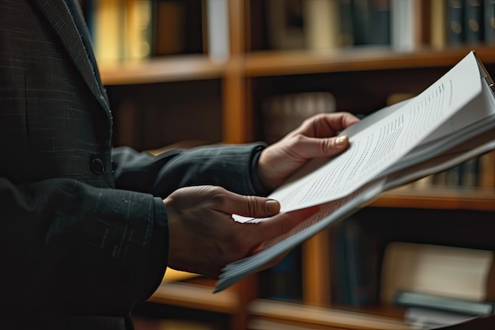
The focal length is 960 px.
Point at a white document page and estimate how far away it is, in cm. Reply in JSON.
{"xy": [385, 141], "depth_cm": 102.3}
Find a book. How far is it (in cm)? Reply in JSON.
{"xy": [355, 264], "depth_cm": 211.8}
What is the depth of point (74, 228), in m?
0.970
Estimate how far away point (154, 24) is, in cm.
229.3
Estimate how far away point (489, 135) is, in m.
0.941
